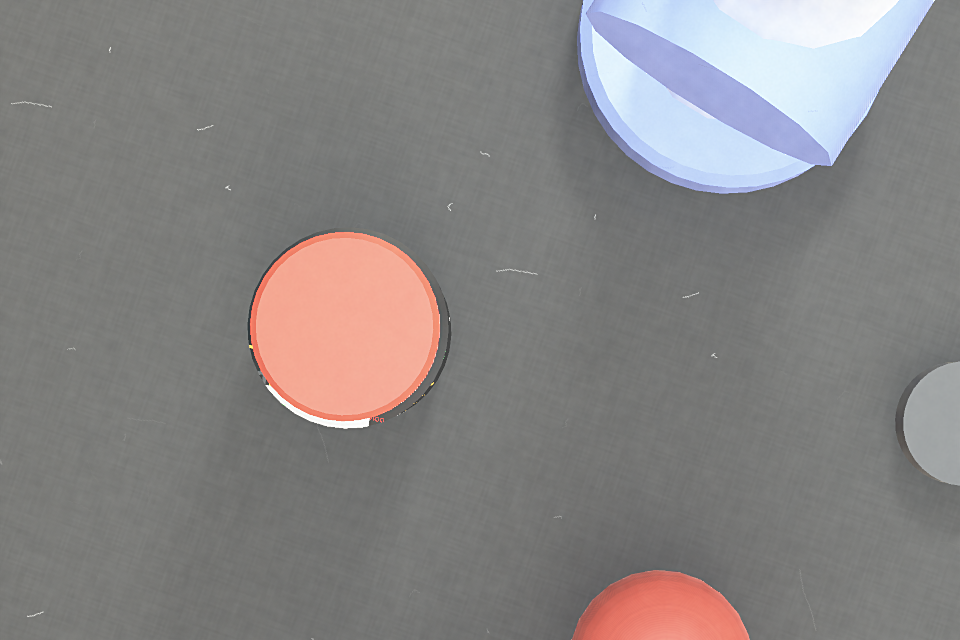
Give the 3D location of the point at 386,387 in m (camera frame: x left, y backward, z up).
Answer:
(0.030, -0.761, -0.022)

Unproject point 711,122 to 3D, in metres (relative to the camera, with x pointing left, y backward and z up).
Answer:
(-0.081, -0.828, 0.069)

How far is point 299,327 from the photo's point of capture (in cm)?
76.1

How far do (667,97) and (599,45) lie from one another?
3.0 cm

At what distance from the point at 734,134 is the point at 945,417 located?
127 millimetres

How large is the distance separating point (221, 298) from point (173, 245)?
26 millimetres

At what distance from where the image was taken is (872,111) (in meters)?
0.863

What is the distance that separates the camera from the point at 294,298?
2.499 feet

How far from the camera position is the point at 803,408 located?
0.860 meters

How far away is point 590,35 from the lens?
829mm

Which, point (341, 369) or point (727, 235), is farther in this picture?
point (727, 235)

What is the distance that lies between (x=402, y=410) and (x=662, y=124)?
14.1cm

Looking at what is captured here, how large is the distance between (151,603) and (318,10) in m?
0.225

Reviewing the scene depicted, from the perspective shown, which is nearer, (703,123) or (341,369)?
(341,369)

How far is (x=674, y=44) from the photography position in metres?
0.645

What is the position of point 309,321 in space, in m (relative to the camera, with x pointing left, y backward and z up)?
(0.055, -0.762, 0.000)

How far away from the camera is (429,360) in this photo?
30.00 inches

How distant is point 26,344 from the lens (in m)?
0.861

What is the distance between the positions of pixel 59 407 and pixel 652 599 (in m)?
0.228

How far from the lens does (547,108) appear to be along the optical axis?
0.863 m
